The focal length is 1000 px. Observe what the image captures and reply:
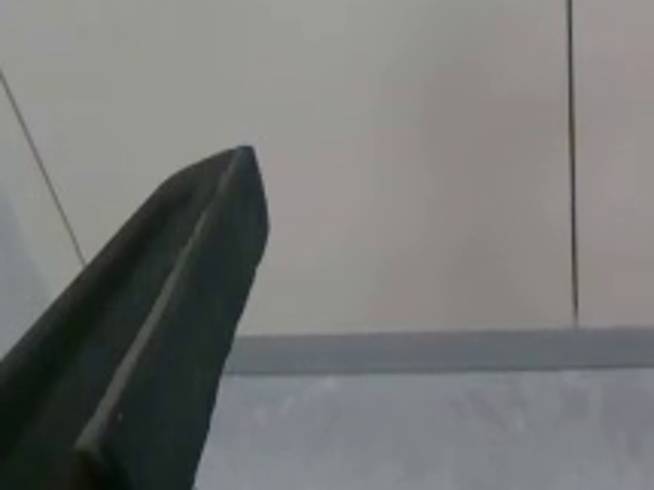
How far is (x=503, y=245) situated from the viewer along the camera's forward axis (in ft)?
2.697

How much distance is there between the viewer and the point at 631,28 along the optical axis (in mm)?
664

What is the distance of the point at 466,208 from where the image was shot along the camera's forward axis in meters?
0.802

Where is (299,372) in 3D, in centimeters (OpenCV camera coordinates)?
(-2.4, 13.1, 105.8)

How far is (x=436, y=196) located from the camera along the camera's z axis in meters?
0.797

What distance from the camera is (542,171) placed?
0.762 m

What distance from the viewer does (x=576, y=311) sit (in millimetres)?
863

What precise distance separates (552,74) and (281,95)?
0.200 meters

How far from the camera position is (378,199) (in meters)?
0.809

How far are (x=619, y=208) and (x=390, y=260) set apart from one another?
7.82 inches

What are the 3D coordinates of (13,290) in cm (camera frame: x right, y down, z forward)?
(-24.6, 3.6, 88.2)

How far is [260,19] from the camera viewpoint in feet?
2.347

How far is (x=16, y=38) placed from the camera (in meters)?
0.765

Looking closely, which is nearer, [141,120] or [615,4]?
[615,4]

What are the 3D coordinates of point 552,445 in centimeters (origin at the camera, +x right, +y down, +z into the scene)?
(21.5, 19.3, 93.7)

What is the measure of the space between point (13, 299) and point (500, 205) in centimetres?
40.3

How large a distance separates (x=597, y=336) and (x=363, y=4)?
43.5cm

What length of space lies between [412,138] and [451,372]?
341 millimetres

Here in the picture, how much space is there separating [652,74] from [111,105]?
402 millimetres
